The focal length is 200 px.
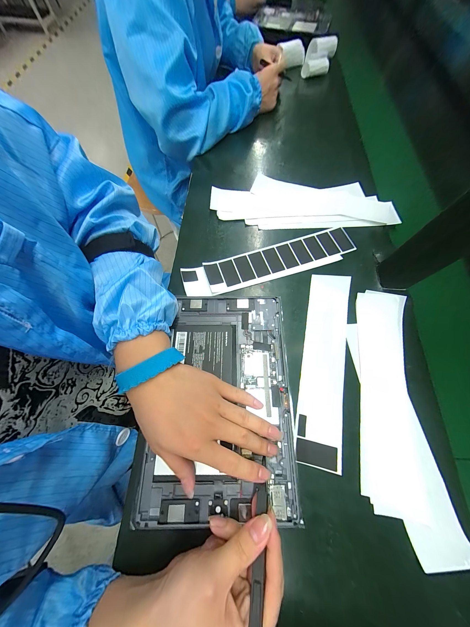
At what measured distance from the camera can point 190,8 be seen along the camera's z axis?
14.92 inches

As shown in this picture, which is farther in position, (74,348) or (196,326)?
(196,326)

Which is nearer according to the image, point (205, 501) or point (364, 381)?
point (205, 501)

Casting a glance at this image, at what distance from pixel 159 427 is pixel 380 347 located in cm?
30.6

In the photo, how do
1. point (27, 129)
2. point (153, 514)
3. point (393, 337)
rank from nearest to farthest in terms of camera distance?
point (27, 129) → point (153, 514) → point (393, 337)

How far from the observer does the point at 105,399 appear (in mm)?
262

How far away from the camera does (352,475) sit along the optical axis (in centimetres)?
23.9

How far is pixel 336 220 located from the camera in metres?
0.38

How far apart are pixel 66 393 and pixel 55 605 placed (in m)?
0.17

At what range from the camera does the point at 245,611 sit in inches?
6.12

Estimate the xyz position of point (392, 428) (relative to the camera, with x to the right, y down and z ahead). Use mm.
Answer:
(200, 146, 257)

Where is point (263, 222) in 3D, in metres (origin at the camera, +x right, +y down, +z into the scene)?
(0.054, -0.172, 0.383)

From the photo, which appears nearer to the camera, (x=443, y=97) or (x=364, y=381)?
(x=364, y=381)

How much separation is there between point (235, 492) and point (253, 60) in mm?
988

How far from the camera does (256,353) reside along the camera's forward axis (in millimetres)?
268

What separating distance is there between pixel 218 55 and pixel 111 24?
0.29 m

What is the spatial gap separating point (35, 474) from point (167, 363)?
13.0cm

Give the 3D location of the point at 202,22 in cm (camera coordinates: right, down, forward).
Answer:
(-6.9, -62.1, 43.2)

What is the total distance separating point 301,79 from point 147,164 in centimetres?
51.6

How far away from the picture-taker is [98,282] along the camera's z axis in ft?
0.73

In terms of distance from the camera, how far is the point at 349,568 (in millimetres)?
211

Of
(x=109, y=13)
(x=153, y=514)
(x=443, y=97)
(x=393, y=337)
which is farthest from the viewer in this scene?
(x=443, y=97)

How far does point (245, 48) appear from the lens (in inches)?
22.44
